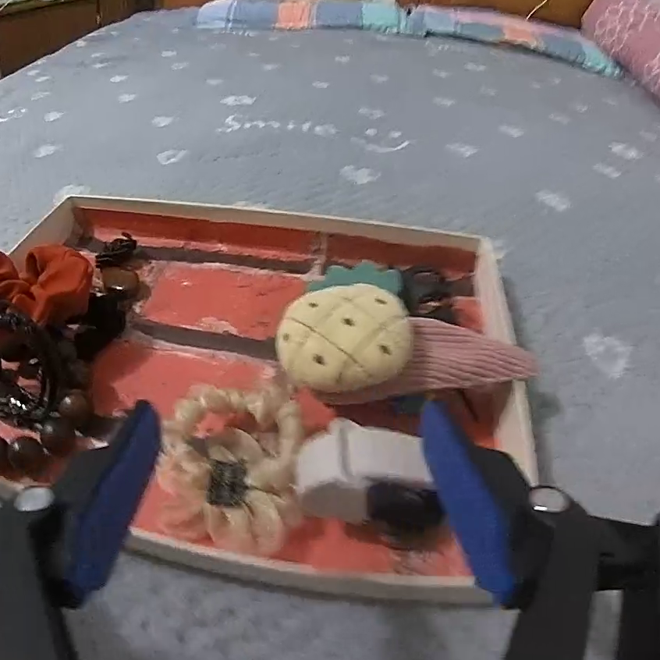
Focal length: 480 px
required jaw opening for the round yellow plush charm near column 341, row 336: 0.059 m.
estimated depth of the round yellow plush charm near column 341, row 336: 0.201 m.
